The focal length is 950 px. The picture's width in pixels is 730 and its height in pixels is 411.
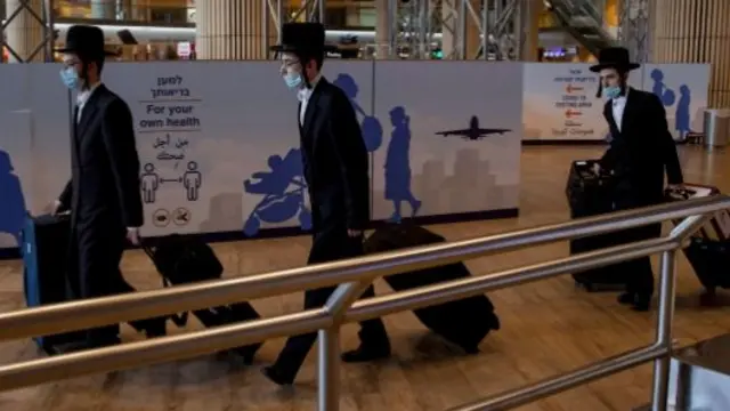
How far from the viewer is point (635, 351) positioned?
3.56 meters

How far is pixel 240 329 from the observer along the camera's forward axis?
2.15m

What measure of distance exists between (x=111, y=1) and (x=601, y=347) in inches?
841

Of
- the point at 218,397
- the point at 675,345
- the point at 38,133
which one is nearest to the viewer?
the point at 675,345

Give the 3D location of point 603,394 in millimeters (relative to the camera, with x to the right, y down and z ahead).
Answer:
(1176, 929, 4680)

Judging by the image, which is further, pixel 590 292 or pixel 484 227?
pixel 484 227

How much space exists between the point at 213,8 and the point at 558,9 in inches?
556

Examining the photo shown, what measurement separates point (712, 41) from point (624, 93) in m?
14.1

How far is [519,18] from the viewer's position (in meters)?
14.2

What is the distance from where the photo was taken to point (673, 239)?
3383mm

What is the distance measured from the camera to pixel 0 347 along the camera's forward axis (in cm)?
542

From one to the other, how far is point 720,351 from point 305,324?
2.22 m

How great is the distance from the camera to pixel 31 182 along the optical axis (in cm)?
776

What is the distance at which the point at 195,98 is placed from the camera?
813 centimetres

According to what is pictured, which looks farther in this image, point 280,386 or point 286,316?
point 280,386

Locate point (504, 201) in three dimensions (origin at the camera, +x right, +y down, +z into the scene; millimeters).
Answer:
(1428, -41, 9719)

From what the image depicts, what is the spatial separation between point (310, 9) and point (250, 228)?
7.24 meters

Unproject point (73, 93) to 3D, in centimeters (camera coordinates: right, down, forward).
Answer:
(-235, -91, 768)

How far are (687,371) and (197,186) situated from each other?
539 cm

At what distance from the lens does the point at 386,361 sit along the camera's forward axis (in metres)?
5.22

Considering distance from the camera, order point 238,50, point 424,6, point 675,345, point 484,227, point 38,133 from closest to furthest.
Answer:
point 675,345 < point 38,133 < point 484,227 < point 238,50 < point 424,6

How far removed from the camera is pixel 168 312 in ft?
6.34

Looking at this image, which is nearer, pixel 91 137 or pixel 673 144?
pixel 91 137
